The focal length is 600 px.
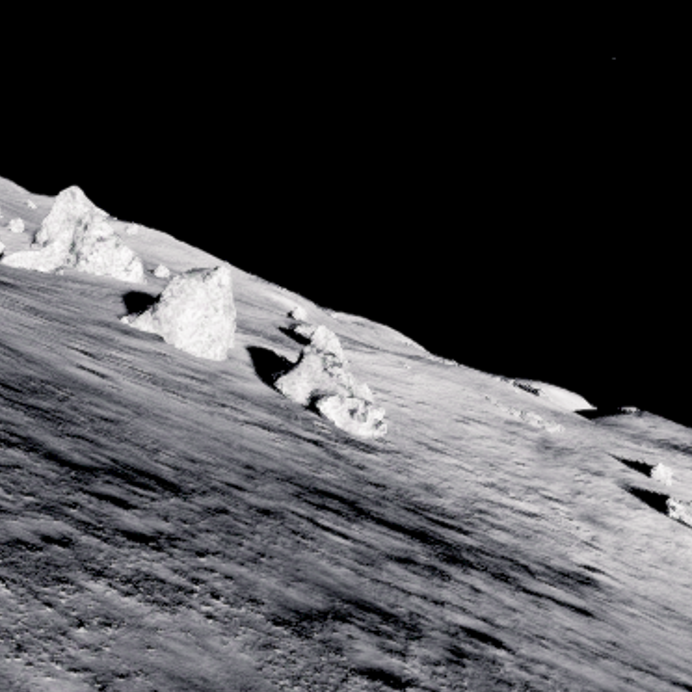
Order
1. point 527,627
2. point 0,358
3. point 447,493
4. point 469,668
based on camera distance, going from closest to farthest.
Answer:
1. point 469,668
2. point 527,627
3. point 0,358
4. point 447,493

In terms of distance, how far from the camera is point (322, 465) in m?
18.7

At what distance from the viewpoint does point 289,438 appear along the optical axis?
20.5 meters

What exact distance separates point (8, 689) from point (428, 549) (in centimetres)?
1173

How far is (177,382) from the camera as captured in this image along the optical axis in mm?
21491

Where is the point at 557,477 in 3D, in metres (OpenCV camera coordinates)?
(11.46, 7.19, 36.04)

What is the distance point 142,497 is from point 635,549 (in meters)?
27.4

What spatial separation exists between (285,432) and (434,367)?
35531 mm

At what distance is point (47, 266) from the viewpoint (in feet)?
136

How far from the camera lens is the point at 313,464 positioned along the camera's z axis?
60.1ft

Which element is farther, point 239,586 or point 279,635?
point 239,586

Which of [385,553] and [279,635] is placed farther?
[385,553]

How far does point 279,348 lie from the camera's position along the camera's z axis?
130 ft

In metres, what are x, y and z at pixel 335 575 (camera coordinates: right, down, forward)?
(-0.24, 3.60, 9.80)

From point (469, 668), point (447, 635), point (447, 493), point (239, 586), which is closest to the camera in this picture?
point (239, 586)

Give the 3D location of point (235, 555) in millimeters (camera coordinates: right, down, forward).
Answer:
(-1615, 2936, 8525)

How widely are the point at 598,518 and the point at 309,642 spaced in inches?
1134

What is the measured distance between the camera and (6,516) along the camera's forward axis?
245 inches

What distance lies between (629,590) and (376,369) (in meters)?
26.1

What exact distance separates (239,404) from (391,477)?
6084 mm

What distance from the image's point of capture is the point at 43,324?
70.3 feet

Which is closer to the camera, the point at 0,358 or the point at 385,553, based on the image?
the point at 385,553

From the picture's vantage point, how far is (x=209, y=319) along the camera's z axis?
29.2m
